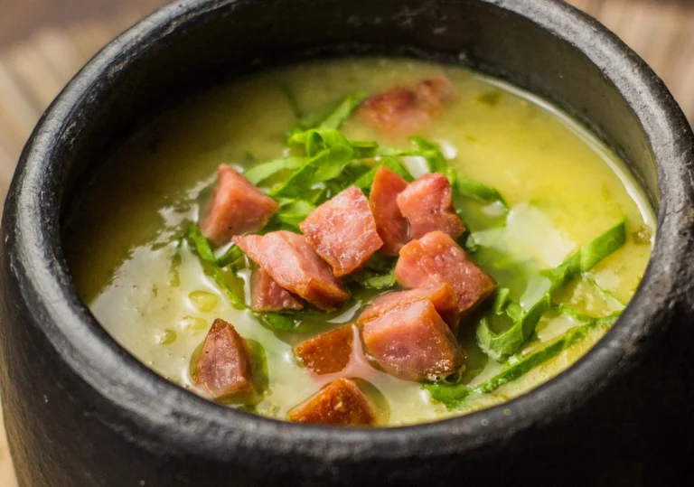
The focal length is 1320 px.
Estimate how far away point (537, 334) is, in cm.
24.4
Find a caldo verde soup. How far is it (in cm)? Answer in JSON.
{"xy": [362, 243], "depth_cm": 24.9}
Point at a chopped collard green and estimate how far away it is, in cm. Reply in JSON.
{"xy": [519, 362], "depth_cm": 23.6}
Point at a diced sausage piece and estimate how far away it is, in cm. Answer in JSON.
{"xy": [295, 266], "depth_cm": 24.2}
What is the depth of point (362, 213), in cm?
25.2
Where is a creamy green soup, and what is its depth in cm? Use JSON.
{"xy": [471, 144], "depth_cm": 28.4}
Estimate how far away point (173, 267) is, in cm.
25.7
